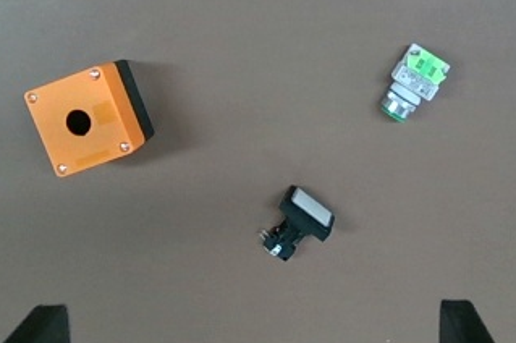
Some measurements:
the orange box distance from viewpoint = 51.4 cm
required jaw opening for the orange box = 8.8 cm
